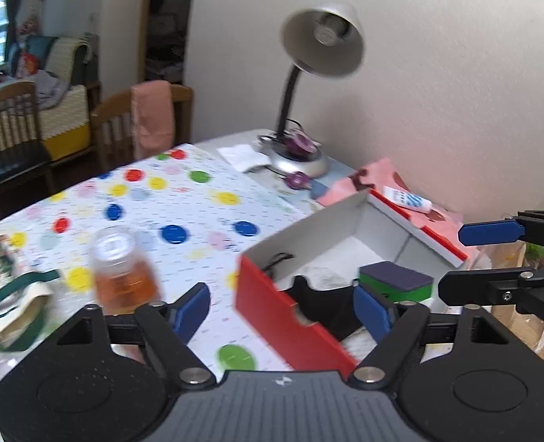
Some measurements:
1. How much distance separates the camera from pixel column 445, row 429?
3.7 cm
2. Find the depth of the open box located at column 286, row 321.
29.0 cm
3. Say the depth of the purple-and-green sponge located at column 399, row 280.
36.5 cm
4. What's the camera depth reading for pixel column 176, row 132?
111.7 cm
